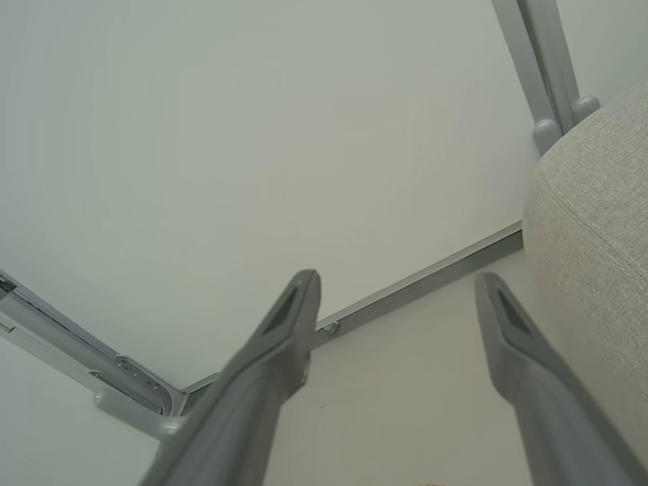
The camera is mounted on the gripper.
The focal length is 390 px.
Measure the spot at (570, 218) to the spot at (270, 349), straight line. (in millimeters) Use a full sentence. Answer: The direct distance between the spot at (570, 218) and the spot at (270, 349) works out to 274 millimetres.
Compute the depth of the spot at (270, 349) in camera coordinates. (in millimeters) Use a full sentence. Answer: In this image, the depth of the spot at (270, 349) is roughly 87 millimetres.
Which one is more distant from the lens: the spot at (316, 148) or the spot at (644, 307)? Use a full sentence. Answer: Given the spot at (316, 148) and the spot at (644, 307), the farther one from the lens is the spot at (316, 148).
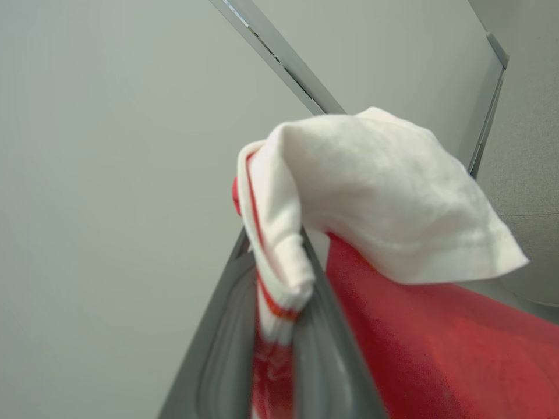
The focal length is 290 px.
Measure the spot at (266, 54) to the spot at (9, 201), straight line. (in millimeters) Use a full sentence. Answer: The direct distance between the spot at (266, 54) and the spot at (9, 201) works out to 521 millimetres.
Compute the depth of the spot at (126, 215) in camera coordinates. (in millimeters) Use a full sentence. Answer: In this image, the depth of the spot at (126, 215) is roughly 419 millimetres.
Which one is more distant from the lens: the spot at (266, 54) or the spot at (9, 201)? Use a full sentence. Answer: Given the spot at (266, 54) and the spot at (9, 201), the farther one from the lens is the spot at (266, 54).
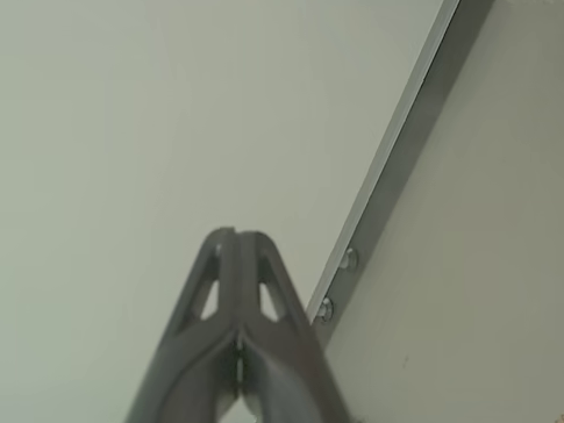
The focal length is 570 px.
Measure the spot at (70, 7) to the spot at (347, 318), straight line. (in millimeters) Use a full sentence. Answer: The direct distance between the spot at (70, 7) and the spot at (347, 318) works out to 619 millimetres.
Compute the depth of the spot at (127, 343) in camera coordinates. (in millimeters) Use a full sentence. Answer: In this image, the depth of the spot at (127, 343) is roughly 803 millimetres.
Which one is more distant from the lens: the spot at (135, 187) or the spot at (70, 7)? Use a full sentence. Answer: Given the spot at (135, 187) and the spot at (70, 7), the farther one from the lens is the spot at (135, 187).
